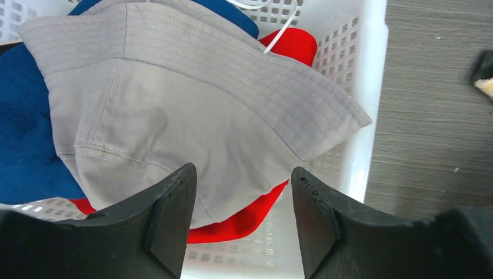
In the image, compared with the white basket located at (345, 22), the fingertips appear lower.
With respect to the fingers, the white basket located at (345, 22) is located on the right.
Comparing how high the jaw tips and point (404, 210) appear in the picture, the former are higher.
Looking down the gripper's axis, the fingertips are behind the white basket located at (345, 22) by 11 centimeters.
